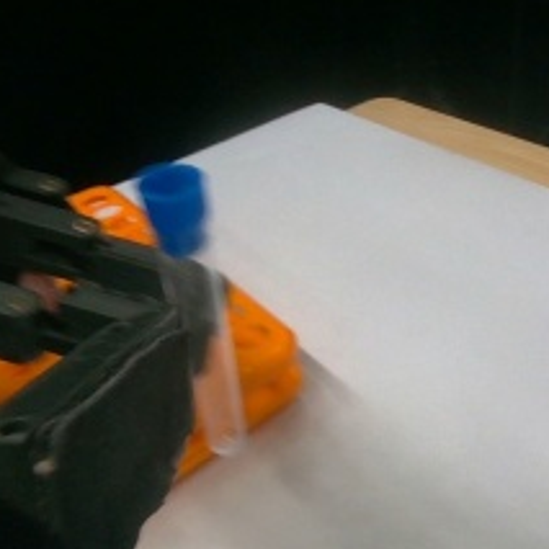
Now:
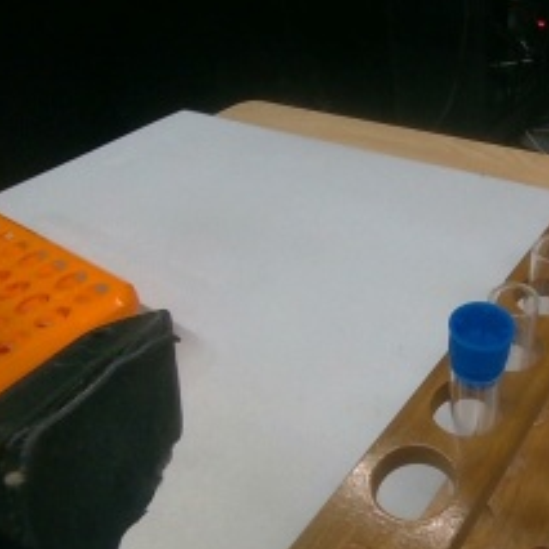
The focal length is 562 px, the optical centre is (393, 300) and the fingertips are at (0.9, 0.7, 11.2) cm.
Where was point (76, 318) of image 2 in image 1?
[240, 364]
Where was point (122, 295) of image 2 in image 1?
[282, 341]
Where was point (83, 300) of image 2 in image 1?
[245, 344]
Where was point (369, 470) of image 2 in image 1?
out of view
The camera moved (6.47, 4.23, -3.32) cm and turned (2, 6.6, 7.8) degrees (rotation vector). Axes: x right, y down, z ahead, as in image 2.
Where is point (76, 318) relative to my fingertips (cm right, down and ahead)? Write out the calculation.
Match in image 1: (240, 364)
Lens distortion: small
Corrected for the turn = (240, 364) rotated by (-2, -6.6, -7.8) degrees = (179, 412)
Disparity in x = 179 − 76 = 103 px
Pixels from centre = 179 − 393 = -214 px
Depth = (focal length × move right − pixels from centre × move ahead) ÷ disparity = (562 × 6.47 − (-214) × (-3.32)) ÷ 103 = (3636.14 − 710.48) ÷ 103 = 2925.66 ÷ 103 = 28.4 cm
Right of the camera ≈ -16.2 cm
Down from the camera ≈ 0.9 cm
From the fingertips = (right, down, depth) − fingertips = (-16.2, 0.9, 28.4) − (0.9, 0.7, 11.2) = (-17.1, 0.2, 17.2) cm
Between the fingers? no
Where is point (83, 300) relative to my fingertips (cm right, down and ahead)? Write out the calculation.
Match in image 1: (245, 344)
Lens distortion: small
Corrected for the turn = (245, 344) rotated by (-2, -6.6, -7.8) degrees = (182, 391)
Disparity in x = 182 − 83 = 99 px
Pixels from centre = 182 − 393 = -211 px
Depth = (focal length × move right − pixels from centre × move ahead) ÷ disparity = (562 × 6.47 − (-211) × (-3.32)) ÷ 99 = (3636.14 − 700.52) ÷ 99 = 2935.62 ÷ 99 = 29.7 cm
Right of the camera = (x − centre x) × depth ÷ focal length = (83 − 393) × 29.7 ÷ 562 = -16.4 cm
Down from the camera = (y − centre y) × depth ÷ focal length = (300 − 300) × 29.7 ÷ 562 = 0.0 cm
From the fingertips = (right, down, depth) − fingertips = (-16.4, 0.0, 29.7) − (0.9, 0.7, 11.2) = (-17.3, -0.7, 18.5) cm
Between the fingers? no
